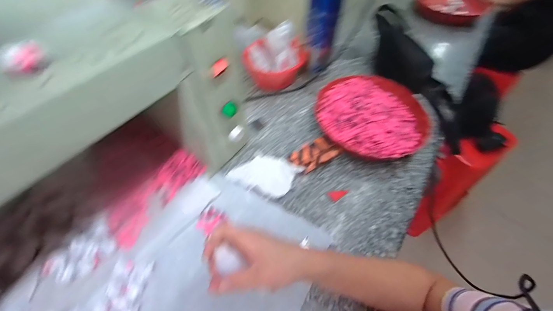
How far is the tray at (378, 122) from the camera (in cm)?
56.3
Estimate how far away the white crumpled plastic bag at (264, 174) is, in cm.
50.0
